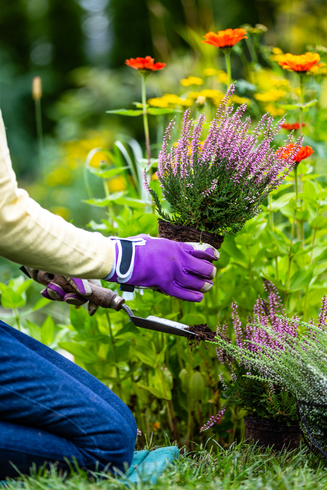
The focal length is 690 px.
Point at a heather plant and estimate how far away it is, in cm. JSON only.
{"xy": [220, 169], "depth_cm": 116.0}
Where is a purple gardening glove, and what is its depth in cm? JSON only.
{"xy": [164, 266], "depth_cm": 113.4}
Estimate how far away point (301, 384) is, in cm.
108.5
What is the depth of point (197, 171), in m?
1.158
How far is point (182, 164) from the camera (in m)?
1.185
